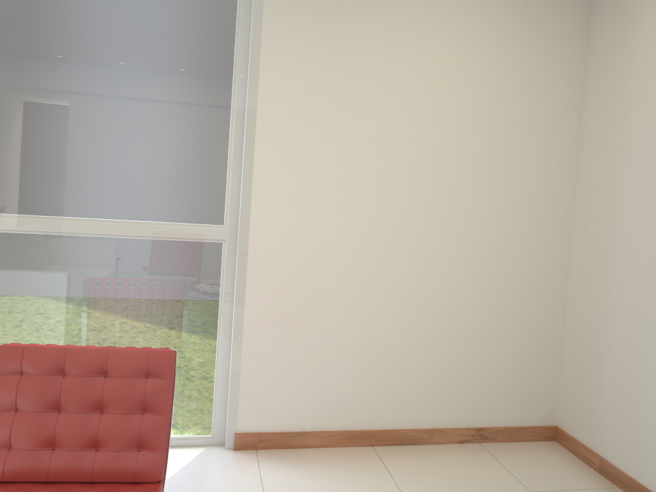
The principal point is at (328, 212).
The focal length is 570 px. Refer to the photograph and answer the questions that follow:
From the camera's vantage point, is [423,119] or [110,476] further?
[423,119]

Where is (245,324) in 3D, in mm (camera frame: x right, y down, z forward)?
(-468, 637, 3227)

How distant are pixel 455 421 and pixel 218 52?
2634 mm

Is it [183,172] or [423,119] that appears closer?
[183,172]

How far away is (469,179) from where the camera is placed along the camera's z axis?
11.4ft

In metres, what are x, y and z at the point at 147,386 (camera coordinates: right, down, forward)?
(-0.73, 0.70, 2.29)

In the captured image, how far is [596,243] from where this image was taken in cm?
341

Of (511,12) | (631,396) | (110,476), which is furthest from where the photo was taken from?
(511,12)

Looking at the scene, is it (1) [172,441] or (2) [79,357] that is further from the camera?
(1) [172,441]

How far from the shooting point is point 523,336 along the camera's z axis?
11.8 feet

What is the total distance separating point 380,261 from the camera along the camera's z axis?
11.1 feet

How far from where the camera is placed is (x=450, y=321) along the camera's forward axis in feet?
11.4

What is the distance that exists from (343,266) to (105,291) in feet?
4.39

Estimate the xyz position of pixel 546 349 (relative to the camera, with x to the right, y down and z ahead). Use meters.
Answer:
(1.40, 0.88, 3.63)

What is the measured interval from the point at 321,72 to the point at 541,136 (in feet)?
4.73

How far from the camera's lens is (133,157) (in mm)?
3120

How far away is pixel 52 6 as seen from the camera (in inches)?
118

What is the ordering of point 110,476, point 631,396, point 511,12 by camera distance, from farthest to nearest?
point 511,12 > point 631,396 > point 110,476

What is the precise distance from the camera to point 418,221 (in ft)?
11.2

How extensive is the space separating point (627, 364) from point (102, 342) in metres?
2.89

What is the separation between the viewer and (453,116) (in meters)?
3.43

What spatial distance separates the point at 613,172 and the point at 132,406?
9.30ft

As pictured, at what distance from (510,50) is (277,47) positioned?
144 centimetres
